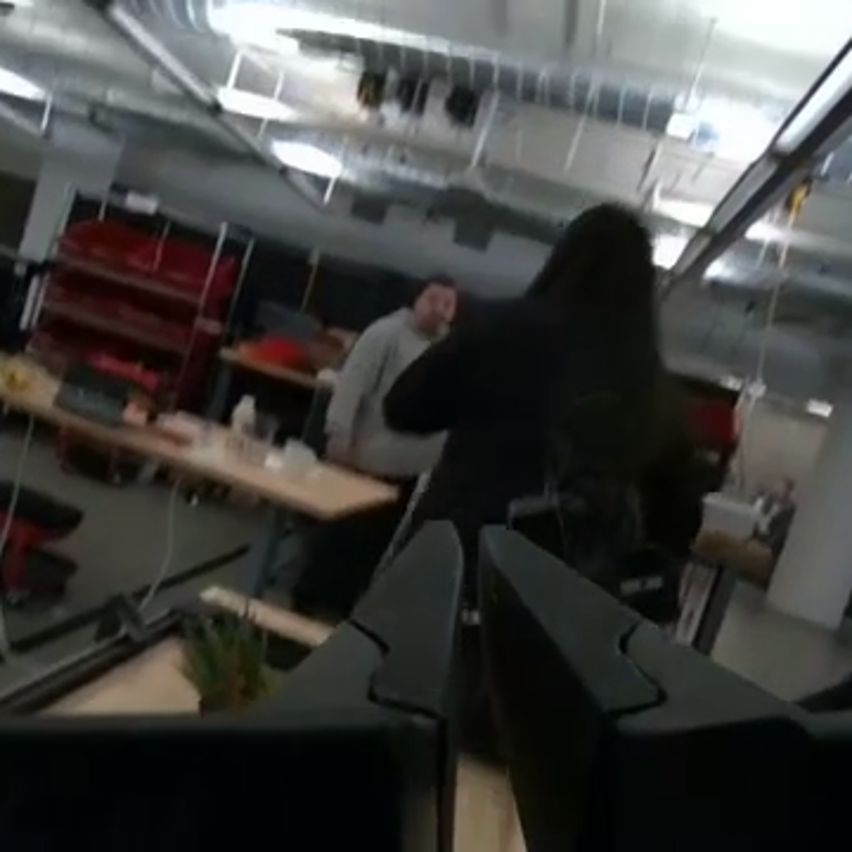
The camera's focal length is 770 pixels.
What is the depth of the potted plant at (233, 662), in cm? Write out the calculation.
Actual size ≈ 6.5 cm
Edge pixels: (183, 662), (266, 662)
Size in pixels = 266 - 183 = 83 px
Depth = focal length · actual size / size in pixels = 770 · 6.5 / 83 = 60.3 cm
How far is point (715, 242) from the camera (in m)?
4.12
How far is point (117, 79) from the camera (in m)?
4.76
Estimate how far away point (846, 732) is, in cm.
3.5
